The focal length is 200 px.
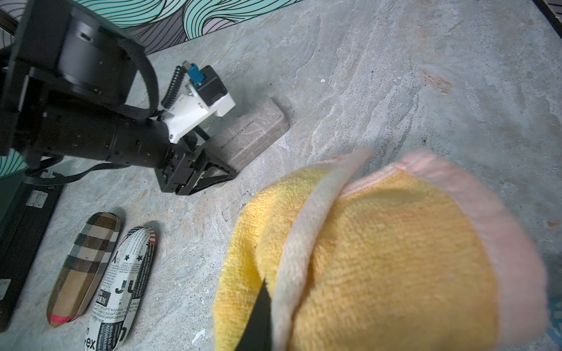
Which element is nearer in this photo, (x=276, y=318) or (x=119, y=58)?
(x=276, y=318)

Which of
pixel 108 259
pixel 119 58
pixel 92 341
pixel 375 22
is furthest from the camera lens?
pixel 375 22

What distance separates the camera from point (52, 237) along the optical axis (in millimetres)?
402

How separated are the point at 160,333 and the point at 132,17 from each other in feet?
2.382

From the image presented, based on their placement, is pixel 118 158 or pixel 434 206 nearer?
pixel 434 206

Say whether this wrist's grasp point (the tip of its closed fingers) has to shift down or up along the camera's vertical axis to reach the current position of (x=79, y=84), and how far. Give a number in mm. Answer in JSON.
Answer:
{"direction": "up", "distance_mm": 118}

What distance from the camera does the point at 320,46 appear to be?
39.6cm

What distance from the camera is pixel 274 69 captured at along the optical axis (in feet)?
1.337

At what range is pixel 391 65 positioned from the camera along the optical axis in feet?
1.086

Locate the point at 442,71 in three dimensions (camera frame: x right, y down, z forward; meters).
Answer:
(0.240, -0.147, 0.302)

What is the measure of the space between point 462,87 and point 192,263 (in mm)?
460

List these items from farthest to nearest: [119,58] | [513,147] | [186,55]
[186,55] > [513,147] > [119,58]

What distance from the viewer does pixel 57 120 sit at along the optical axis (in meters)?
0.170

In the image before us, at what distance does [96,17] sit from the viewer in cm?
15.2

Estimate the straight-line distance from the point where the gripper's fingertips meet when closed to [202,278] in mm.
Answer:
237

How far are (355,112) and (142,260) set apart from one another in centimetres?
39.1

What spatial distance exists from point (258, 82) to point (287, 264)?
0.395m

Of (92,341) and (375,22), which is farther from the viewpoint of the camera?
(375,22)

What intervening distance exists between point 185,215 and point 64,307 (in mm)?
212

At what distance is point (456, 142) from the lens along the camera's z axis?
258mm

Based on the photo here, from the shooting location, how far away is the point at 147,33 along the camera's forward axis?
588 mm

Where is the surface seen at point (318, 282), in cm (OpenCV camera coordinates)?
(1.3, 3.9, 7.5)

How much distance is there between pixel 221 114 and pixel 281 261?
0.725 ft

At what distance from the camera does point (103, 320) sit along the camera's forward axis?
0.266m

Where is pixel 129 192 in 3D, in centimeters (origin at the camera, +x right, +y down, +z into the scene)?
(-30.9, 3.3, 39.0)

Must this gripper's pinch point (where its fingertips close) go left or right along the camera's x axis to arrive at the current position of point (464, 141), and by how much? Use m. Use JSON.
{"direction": "right", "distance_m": 0.228}

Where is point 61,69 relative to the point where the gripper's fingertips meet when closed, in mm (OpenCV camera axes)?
(-177, -126, 56)
